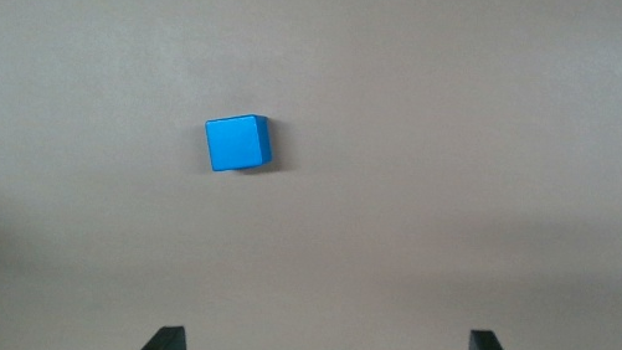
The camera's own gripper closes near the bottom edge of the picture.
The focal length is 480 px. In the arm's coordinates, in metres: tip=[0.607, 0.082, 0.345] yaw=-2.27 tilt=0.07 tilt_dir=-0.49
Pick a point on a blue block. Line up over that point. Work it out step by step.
Blue block: at (238, 140)
Where the gripper would land: (356, 207)
Gap right in the picture ≈ -0.108 m
Gap up in the picture ≈ 0.072 m
Picture right, in the arm's axes = (cos(yaw), sin(yaw)) = (cos(-2.27), sin(-2.27)) = (-0.644, -0.765)
Picture up, in the arm's axes = (-sin(yaw), cos(yaw)) = (0.765, -0.644)
Move = gap right × picture right + gap up × picture up = -0.108 × (-0.644, -0.765) + 0.072 × (0.765, -0.644) = (0.125, 0.036) m
New position = tip + move = (0.607, 0.082) + (0.125, 0.036) = (0.732, 0.118) m
Distance to move = √(0.125² + 0.036²) = 0.130 m
Lined up to begin with (within 0.02 m)? 0.130 ≥ 0.02, so no
